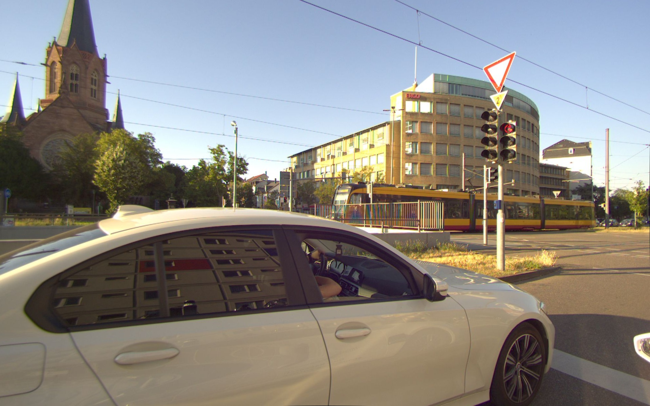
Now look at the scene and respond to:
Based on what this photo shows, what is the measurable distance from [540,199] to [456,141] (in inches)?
1085

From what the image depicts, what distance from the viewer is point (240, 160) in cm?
5570

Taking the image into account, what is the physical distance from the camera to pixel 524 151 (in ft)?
227

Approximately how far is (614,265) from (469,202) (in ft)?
66.2

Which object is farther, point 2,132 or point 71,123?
point 71,123

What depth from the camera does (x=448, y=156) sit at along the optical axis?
59173mm

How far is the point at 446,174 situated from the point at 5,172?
2710 inches

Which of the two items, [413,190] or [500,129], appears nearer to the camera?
[500,129]

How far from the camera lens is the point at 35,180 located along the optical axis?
51451 millimetres

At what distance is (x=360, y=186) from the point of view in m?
22.5

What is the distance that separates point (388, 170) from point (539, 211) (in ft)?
120

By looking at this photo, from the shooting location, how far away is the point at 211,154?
5326cm

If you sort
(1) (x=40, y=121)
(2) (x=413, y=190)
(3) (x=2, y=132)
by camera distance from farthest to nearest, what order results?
(1) (x=40, y=121) → (3) (x=2, y=132) → (2) (x=413, y=190)

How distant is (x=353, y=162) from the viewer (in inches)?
3049

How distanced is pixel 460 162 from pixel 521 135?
19773 mm

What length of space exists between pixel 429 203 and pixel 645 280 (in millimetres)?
6518

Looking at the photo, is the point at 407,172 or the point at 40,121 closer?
the point at 407,172

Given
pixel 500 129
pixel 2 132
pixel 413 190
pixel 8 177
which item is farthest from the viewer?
pixel 2 132

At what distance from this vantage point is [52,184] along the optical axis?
54.1 metres

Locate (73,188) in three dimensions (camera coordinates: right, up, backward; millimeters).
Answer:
(-42025, 2598, -55108)

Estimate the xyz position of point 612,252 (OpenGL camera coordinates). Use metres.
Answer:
(9.98, -1.57, -11.67)

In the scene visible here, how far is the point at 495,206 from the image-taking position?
24.3 feet

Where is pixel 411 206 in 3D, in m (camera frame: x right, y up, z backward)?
(3.61, -0.06, -14.38)
